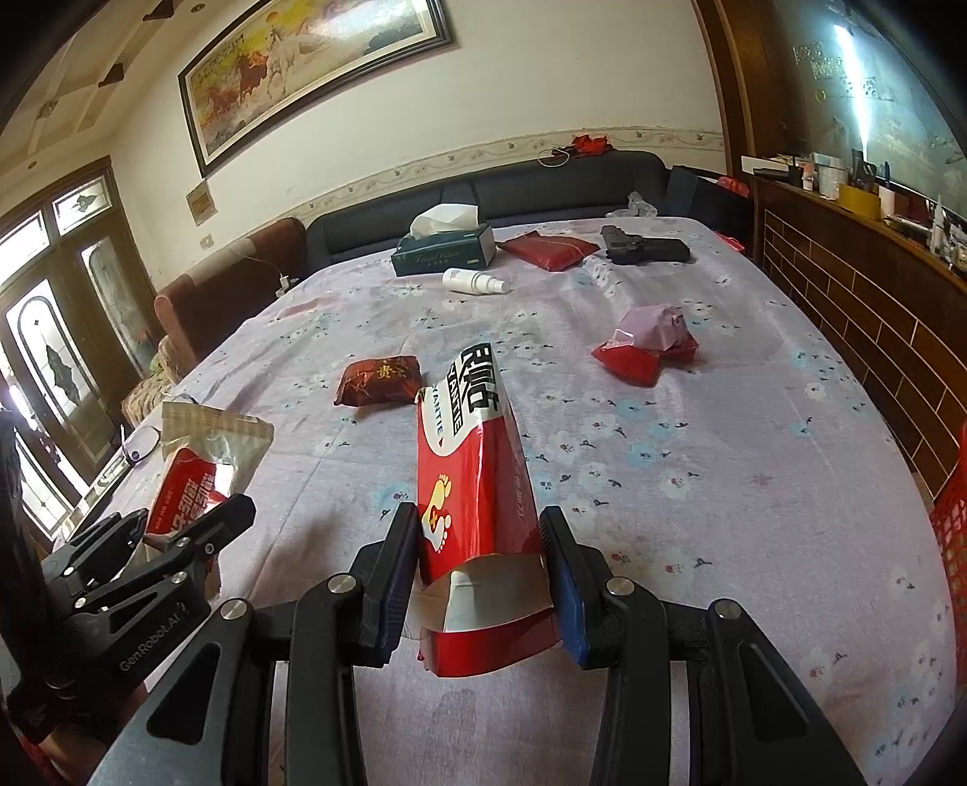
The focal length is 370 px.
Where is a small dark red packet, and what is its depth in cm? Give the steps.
Pixel: (378, 381)
Opposite edges: (339, 384), (423, 378)
Span in pixels = sqrt((423 - 339)**2 + (384 - 378)**2) = 84 px
Physical span ~ 6.8 cm
Depth = focal length * physical span / span in pixels = 370 * 6.8 / 84 = 30.0 cm
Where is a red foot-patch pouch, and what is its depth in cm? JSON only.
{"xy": [478, 478], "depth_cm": 9.0}
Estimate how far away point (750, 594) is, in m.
0.12
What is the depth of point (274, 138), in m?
1.48
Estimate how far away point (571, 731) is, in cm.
10.0
